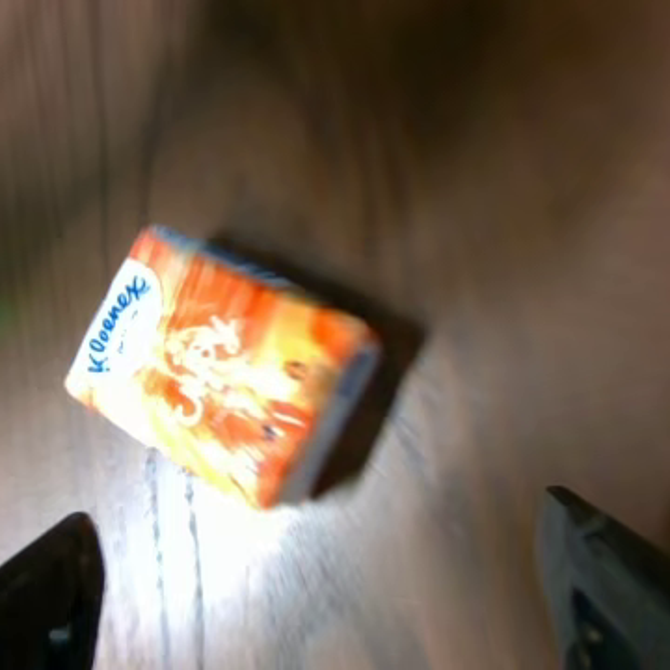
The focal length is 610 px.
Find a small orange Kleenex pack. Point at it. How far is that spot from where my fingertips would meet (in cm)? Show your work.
Where the fingertips would meet: pixel (298, 554), depth ≈ 9.5 cm
Small orange Kleenex pack: pixel (224, 365), depth ≈ 15.3 cm
Ahead = object depth - fingertip depth = 15.3 - 9.5 = 5.8 cm
Right of the fingertips ≈ -1.9 cm
Down from the fingertips ≈ -2.6 cm
Total distance = √(ahead² + right² + down²) = √(5.8² + (-1.9)² + (-2.6)²) = 6.6 cm
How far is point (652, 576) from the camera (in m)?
0.067
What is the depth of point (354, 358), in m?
0.149
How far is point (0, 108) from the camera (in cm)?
24.0
